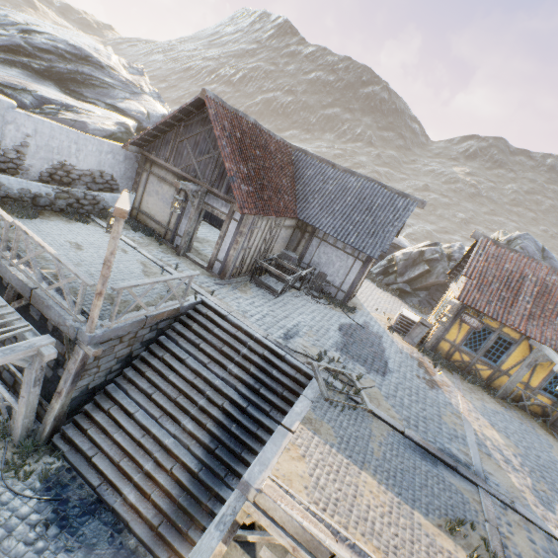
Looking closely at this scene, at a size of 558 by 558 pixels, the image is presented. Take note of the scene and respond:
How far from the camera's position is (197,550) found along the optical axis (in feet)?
14.8

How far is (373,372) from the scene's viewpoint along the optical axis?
11097 mm

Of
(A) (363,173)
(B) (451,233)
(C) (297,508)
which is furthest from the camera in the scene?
(A) (363,173)

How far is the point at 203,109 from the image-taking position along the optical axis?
1138cm

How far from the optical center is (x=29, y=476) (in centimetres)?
673

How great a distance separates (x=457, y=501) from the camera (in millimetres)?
7346

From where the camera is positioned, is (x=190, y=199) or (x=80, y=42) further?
(x=80, y=42)

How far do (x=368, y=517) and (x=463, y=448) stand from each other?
4981 millimetres

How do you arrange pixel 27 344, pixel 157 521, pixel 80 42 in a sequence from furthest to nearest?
pixel 80 42 > pixel 157 521 > pixel 27 344

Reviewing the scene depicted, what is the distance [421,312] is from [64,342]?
20.5 metres

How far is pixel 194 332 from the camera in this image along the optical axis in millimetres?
9823

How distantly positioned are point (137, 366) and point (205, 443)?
114 inches

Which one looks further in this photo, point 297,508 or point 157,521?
point 157,521

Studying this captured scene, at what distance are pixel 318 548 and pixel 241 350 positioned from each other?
5202 millimetres

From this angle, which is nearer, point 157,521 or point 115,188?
point 157,521

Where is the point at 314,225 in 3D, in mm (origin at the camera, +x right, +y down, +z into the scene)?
(1687, -2566, 15235)

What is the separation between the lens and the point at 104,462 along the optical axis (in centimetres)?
750

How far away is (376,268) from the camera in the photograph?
1033 inches

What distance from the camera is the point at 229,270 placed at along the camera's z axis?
1239 centimetres

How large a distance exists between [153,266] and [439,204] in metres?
75.9

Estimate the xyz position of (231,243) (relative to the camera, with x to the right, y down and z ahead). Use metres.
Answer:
(-1.83, -1.36, 12.05)

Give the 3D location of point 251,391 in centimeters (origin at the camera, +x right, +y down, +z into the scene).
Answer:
(-79, 318, 892)

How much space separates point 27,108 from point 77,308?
51.1 feet
